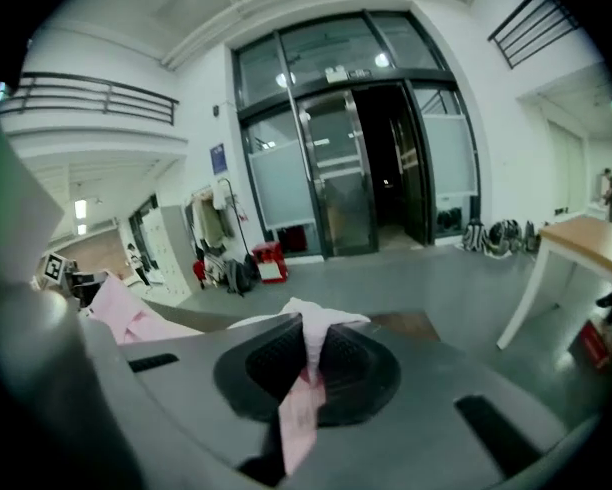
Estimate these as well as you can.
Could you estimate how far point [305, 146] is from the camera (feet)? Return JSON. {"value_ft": 6.0}
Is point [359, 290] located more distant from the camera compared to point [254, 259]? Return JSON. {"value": false}
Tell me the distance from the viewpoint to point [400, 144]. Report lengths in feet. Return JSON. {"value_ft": 6.1}
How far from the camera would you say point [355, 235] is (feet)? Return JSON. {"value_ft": 7.0}
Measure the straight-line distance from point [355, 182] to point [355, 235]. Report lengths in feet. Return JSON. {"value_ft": 2.5}
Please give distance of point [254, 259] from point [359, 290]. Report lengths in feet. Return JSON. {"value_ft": 4.8}
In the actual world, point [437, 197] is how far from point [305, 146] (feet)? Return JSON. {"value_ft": 6.6}
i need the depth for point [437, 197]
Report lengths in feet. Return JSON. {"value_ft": 5.5}
